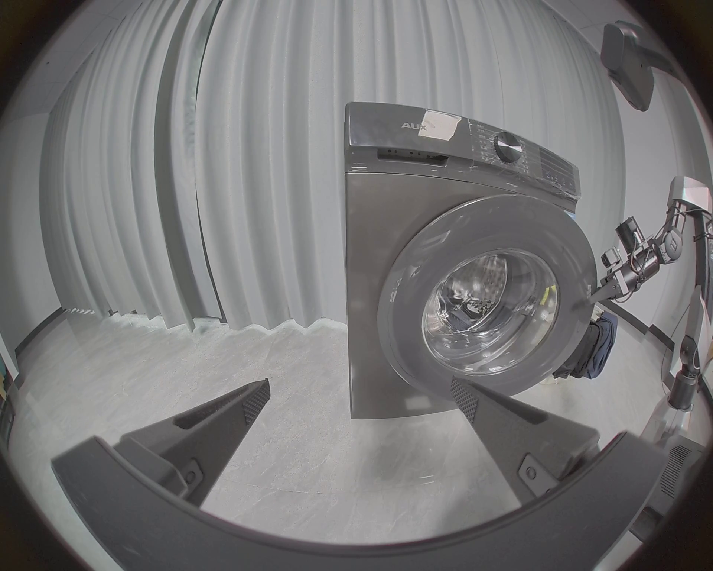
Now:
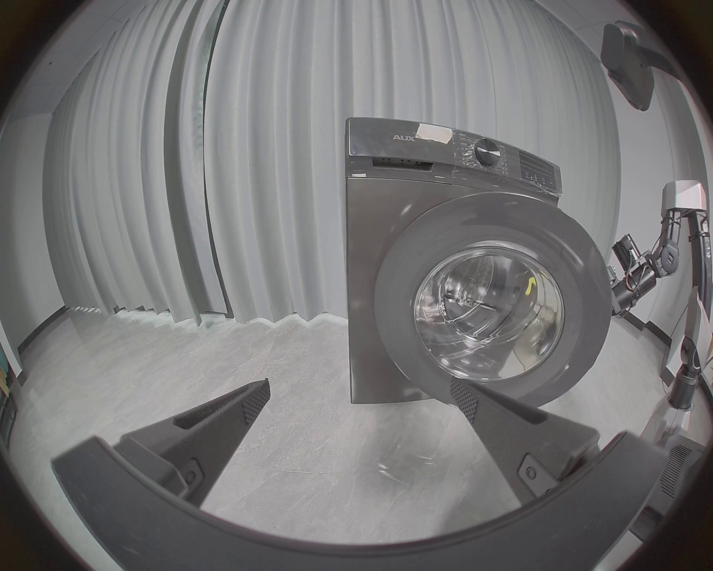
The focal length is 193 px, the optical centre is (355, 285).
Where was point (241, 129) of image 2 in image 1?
[235, 125]
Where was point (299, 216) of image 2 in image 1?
[296, 217]
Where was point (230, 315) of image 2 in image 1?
[224, 320]
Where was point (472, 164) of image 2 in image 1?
[492, 160]
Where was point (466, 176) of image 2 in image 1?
[484, 173]
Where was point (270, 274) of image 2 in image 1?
[265, 278]
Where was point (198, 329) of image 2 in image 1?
[191, 335]
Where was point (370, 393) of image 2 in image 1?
[371, 406]
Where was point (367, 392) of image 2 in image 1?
[367, 405]
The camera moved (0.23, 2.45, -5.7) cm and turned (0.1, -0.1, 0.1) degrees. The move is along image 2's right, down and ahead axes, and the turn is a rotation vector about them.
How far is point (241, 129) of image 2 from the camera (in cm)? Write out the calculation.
In image 1: (235, 125)
Lens distortion: too large to triangulate
Depth by eye ≈ 65.9 cm
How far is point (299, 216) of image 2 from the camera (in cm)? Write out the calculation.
In image 1: (296, 217)
Lens distortion: small
Corrected for the turn = (296, 217) rotated by (-0.1, 0.1, -0.1) degrees = (296, 218)
Parallax in x = 296 − 299 = -3 px, too small to triangulate
Depth by eye ≈ 87.9 cm
